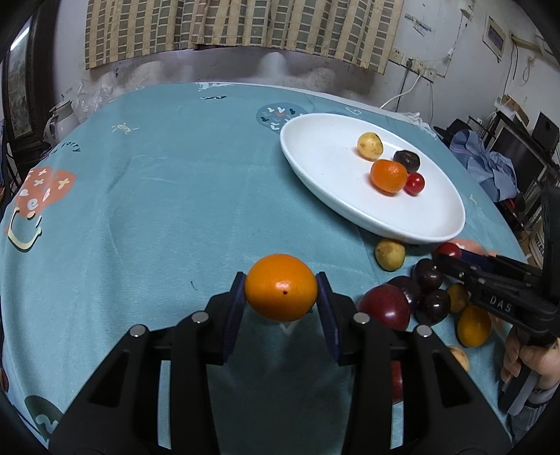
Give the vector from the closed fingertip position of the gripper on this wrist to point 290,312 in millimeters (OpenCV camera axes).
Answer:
(5, 8, -34)

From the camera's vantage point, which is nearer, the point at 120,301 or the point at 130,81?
the point at 120,301

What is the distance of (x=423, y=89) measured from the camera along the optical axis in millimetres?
828

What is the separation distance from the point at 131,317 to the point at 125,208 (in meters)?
0.102

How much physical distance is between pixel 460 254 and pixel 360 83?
102.9cm

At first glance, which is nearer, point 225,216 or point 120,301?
point 120,301

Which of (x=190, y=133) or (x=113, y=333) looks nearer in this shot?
(x=113, y=333)

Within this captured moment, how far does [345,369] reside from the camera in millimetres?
108

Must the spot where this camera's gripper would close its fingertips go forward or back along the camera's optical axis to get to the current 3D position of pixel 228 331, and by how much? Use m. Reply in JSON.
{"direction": "back", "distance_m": 0.057}

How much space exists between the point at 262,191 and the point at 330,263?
3.61 inches

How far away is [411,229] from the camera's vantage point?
195mm

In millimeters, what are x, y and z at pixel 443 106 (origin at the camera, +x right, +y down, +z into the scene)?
(1000, -704, 882)

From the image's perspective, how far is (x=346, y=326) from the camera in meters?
0.073

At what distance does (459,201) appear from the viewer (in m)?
0.211

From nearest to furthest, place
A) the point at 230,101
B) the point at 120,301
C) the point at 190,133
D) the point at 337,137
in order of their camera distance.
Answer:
the point at 120,301 < the point at 190,133 < the point at 337,137 < the point at 230,101

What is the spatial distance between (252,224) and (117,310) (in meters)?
0.125

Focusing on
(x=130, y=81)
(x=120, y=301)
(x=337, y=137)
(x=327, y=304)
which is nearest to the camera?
(x=327, y=304)

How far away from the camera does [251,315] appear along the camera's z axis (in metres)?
0.126

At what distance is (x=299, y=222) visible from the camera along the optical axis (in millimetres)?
184

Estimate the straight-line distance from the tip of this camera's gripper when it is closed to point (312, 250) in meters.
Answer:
0.047

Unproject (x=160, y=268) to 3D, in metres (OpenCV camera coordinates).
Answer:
(-0.085, 0.033, 0.133)

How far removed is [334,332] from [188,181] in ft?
0.604

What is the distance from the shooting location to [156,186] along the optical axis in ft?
0.602

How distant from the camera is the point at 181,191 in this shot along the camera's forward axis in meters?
0.185

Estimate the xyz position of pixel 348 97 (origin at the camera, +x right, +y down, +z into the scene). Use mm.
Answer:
(348, -630, 923)

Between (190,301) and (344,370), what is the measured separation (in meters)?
0.109

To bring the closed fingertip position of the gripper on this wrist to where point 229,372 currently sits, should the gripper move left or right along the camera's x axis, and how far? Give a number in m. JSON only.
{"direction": "left", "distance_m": 0.029}
